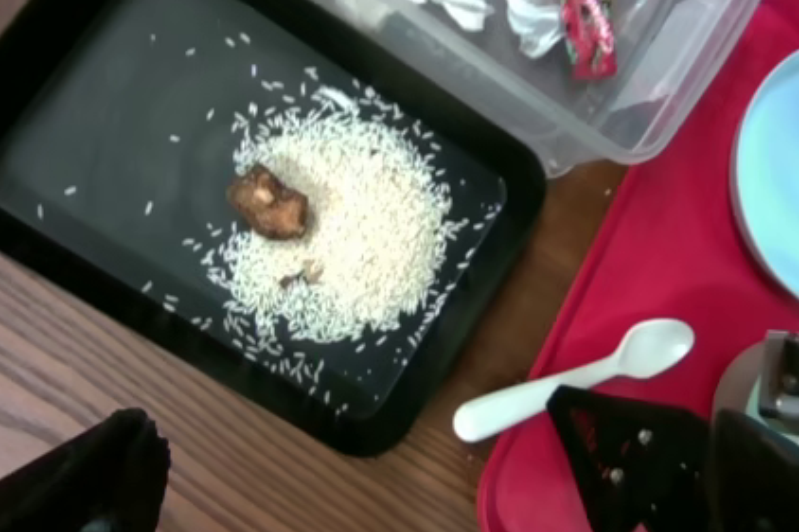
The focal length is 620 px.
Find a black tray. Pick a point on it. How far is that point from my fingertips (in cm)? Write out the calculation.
Where the fingertips would meet: at (430, 442), depth ≈ 9.5 cm
Black tray: at (122, 53), depth ≈ 33.3 cm
Forward = object depth − fingertip depth = 33.3 − 9.5 = 23.8 cm
Right of the fingertips ≈ -17.0 cm
Down from the fingertips ≈ -12.7 cm
Straight-line distance = √(forward² + right² + down²) = √(23.8² + (-17.0)² + (-12.7)²) = 31.9 cm
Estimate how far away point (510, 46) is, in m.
0.37
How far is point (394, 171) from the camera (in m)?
0.35
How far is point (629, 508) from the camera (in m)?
0.25
